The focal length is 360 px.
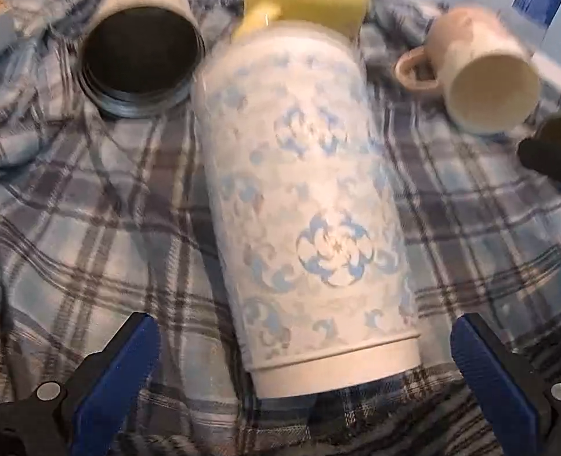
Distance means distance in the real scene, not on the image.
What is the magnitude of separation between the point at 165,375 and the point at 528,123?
1.177ft

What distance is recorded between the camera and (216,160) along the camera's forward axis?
0.410 feet

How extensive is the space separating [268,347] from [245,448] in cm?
5.6

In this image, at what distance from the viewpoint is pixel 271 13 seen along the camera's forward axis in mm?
178

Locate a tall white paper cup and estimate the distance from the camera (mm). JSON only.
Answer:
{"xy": [307, 205], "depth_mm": 108}

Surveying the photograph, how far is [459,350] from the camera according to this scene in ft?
0.325

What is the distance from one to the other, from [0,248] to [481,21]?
0.356 meters

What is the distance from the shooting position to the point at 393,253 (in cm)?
11.2

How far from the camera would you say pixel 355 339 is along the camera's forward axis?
97mm

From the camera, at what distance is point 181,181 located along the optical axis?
0.196m

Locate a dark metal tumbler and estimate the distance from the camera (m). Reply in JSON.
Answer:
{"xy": [141, 60], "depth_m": 0.216}

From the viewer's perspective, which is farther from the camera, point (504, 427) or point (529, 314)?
point (529, 314)

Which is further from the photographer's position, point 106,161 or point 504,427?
point 106,161

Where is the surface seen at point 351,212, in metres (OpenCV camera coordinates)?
(0.022, -0.005, 0.109)

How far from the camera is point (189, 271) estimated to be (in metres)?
0.148

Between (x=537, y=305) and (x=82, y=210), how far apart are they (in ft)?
0.900

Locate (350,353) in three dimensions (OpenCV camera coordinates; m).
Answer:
(0.020, 0.036, 0.096)

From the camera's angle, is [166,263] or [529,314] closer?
[166,263]

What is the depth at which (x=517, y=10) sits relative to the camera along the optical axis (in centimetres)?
32.7
